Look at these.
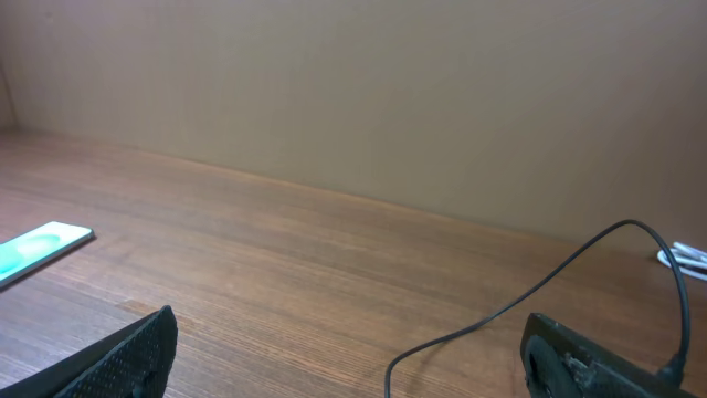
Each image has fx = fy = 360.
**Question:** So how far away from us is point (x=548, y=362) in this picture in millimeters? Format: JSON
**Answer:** {"result_mm": 82}

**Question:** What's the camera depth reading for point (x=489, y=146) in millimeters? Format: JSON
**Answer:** {"result_mm": 563}

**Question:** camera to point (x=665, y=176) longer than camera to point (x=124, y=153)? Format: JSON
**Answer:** {"result": false}

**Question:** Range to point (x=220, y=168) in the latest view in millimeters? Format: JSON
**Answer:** {"result_mm": 704}

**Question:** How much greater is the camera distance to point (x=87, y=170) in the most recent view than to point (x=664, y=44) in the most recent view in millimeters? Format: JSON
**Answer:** {"result_mm": 182}

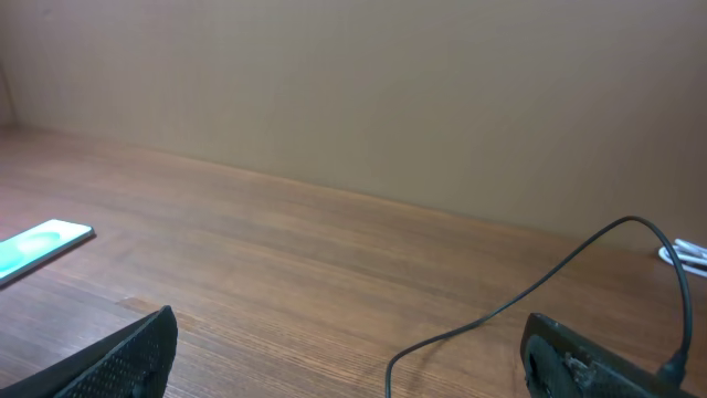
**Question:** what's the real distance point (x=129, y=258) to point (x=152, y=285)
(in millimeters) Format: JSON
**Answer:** {"result_mm": 65}

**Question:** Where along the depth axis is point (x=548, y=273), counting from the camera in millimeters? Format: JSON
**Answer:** {"result_mm": 468}

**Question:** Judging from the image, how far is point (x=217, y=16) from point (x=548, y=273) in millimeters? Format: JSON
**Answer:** {"result_mm": 653}

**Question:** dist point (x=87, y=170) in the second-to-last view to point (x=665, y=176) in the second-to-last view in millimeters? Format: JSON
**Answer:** {"result_mm": 931}

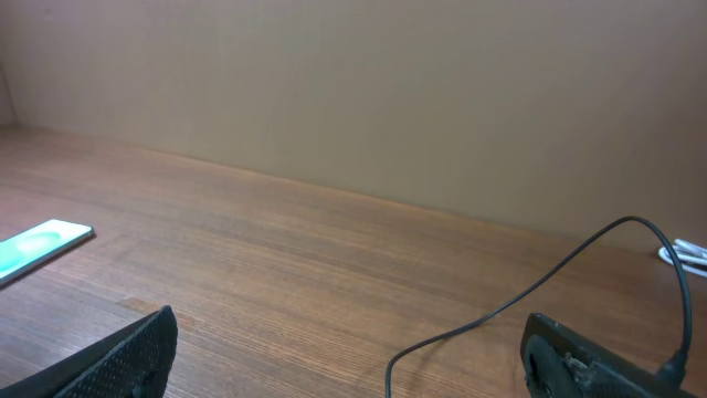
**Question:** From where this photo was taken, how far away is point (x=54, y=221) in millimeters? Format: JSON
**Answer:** {"result_mm": 461}

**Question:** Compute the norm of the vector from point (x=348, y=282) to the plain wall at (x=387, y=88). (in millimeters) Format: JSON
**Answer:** {"result_mm": 321}

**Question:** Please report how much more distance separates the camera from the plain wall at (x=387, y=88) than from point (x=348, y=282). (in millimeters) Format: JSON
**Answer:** {"result_mm": 158}

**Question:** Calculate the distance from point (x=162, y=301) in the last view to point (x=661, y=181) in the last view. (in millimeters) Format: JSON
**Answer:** {"result_mm": 669}

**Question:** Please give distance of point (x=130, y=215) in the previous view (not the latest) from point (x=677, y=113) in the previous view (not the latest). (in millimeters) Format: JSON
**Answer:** {"result_mm": 764}

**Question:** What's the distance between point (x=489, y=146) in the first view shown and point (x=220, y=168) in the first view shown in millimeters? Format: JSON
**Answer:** {"result_mm": 496}

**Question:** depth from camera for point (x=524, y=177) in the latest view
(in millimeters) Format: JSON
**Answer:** {"result_mm": 566}

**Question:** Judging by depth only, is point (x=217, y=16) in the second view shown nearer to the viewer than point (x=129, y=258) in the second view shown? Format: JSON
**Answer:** {"result": false}

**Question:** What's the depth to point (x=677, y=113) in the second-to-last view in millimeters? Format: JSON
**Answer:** {"result_mm": 477}

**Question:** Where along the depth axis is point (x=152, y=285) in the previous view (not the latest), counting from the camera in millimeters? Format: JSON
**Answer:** {"result_mm": 378}

